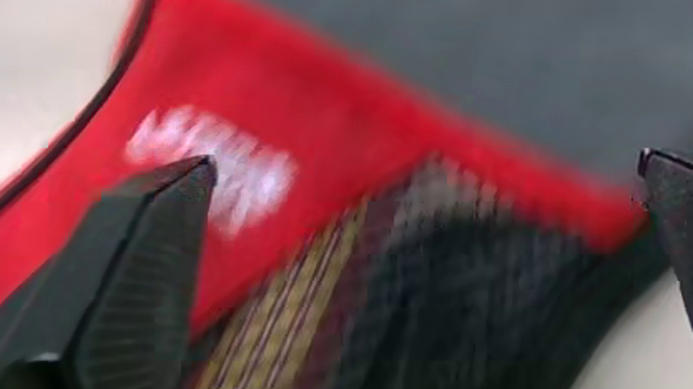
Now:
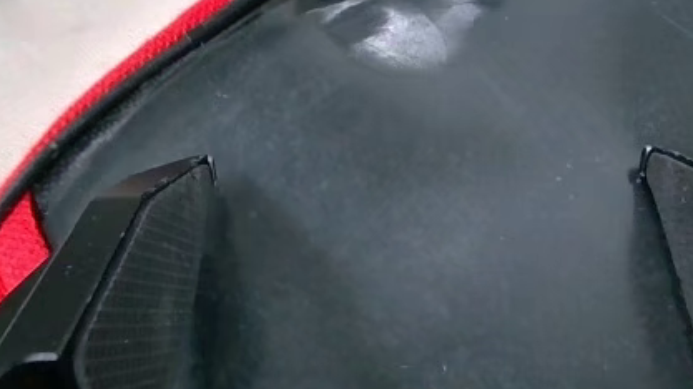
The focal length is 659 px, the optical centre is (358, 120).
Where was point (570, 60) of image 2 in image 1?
out of view
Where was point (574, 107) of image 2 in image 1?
out of view
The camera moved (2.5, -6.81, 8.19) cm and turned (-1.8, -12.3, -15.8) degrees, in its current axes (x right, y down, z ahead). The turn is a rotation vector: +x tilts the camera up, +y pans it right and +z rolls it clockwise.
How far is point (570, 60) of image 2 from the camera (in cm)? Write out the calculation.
Same point in image 1: out of view, so can't triangulate
Depth by eye ≈ 11.9 cm
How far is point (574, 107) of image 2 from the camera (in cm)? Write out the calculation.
Same point in image 1: out of view, so can't triangulate
Depth by eye ≈ 11.5 cm
